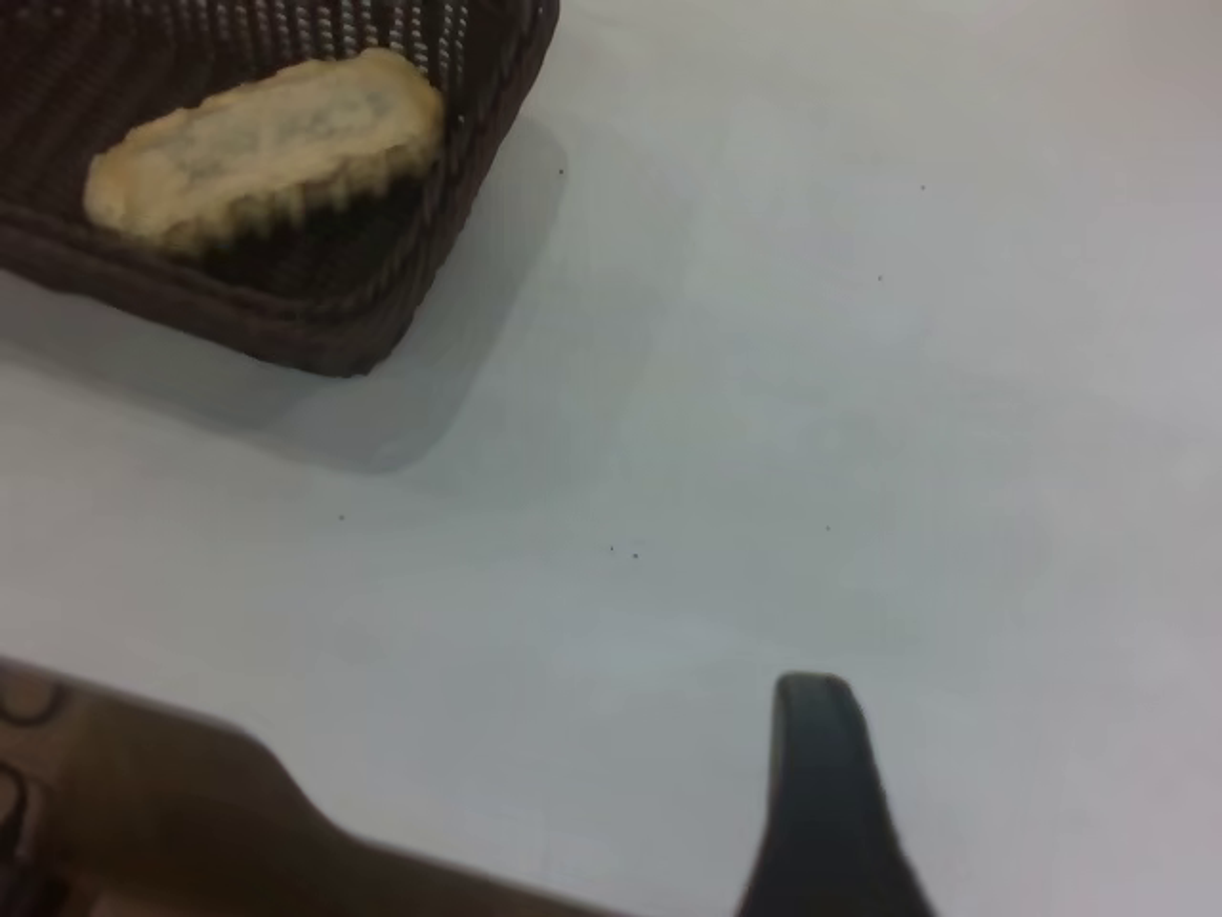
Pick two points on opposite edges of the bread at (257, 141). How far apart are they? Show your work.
Physical size ≈ 6.0 cm
Endpoints: (237, 86), (290, 227)
Size in pixels = √((290 − 237)² + (227 − 86)²) = 151 px
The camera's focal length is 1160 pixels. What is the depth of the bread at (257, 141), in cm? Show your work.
Distance = focal length × physical size ÷ size in pixels = 1160 × 6.0 ÷ 151 = 46.1 cm
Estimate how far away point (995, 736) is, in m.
0.427
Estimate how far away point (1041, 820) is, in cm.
41.4
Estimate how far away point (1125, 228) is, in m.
0.534
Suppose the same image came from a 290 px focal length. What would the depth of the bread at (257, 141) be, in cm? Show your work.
Distance = focal length × physical size ÷ size in pixels = 290 × 6.0 ÷ 151 = 11.5 cm
